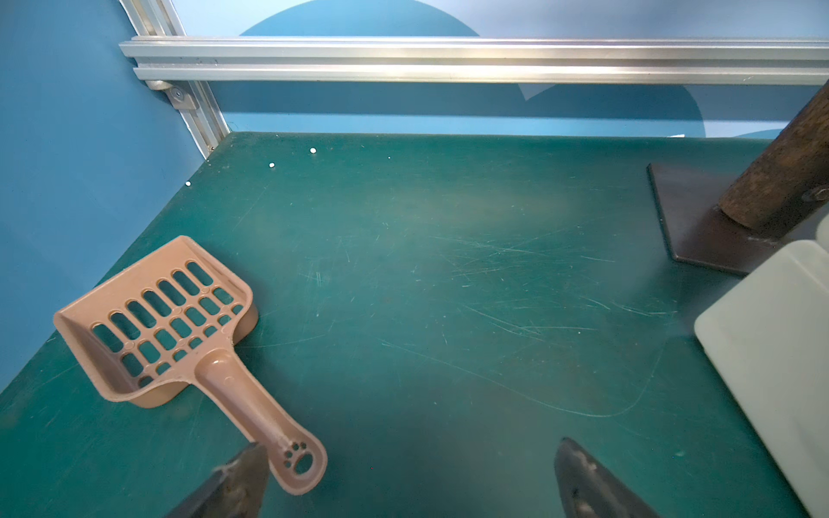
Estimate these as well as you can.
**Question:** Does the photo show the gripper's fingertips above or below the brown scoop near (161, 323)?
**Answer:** Below.

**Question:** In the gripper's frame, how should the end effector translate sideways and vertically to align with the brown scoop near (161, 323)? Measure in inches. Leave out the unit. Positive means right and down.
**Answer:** [-6.7, +1.1]

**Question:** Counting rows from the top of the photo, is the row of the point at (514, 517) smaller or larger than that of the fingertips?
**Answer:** Larger.

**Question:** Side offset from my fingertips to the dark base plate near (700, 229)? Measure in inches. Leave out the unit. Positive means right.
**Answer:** +9.8

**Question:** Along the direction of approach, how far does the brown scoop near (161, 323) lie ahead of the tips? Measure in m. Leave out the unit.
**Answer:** 0.102

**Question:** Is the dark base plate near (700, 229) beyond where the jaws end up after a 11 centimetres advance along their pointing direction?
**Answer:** Yes.

